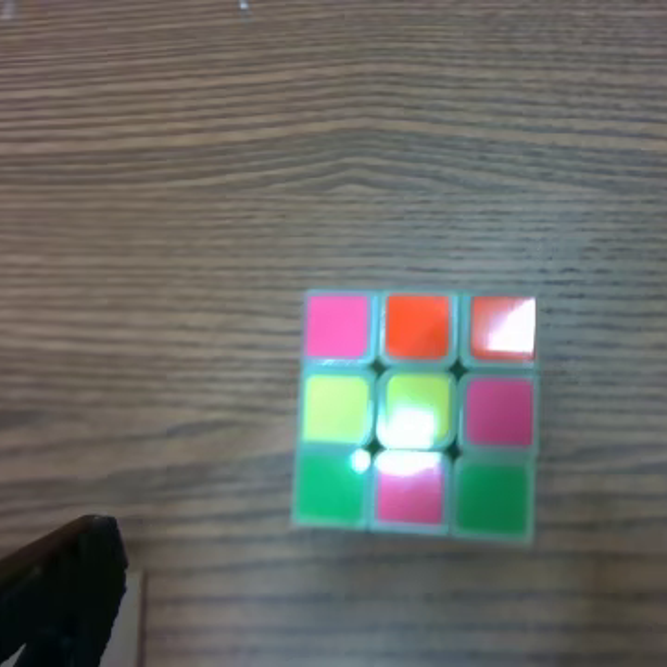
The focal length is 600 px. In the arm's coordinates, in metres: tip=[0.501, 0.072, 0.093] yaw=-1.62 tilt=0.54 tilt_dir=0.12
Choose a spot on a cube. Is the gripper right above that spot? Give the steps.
Cube: pixel (417, 397)
Going straight down, the gripper lands at: (416, 505)
Error right in the picture ≈ 0.000 m
Error up in the picture ≈ 0.024 m
Picture right, in the arm's axes = (cos(yaw), sin(yaw)) = (cos(-1.62), sin(-1.62)) = (-0.049, -0.999)
Picture up, in the arm's axes = (-sin(yaw), cos(yaw)) = (0.999, -0.049)
Move = error right · picture right + error up · picture up = 0.000 · (-0.049, -0.999) + 0.024 · (0.999, -0.049) = (0.024, -0.001) m
New position = tip + move = (0.501, 0.072) + (0.024, -0.001) = (0.525, 0.071) m
Length of the move = √(0.024² + (-0.001)²) = 0.024 m
Lined up (within 0.02 m)? 0.024 ≥ 0.02, so no
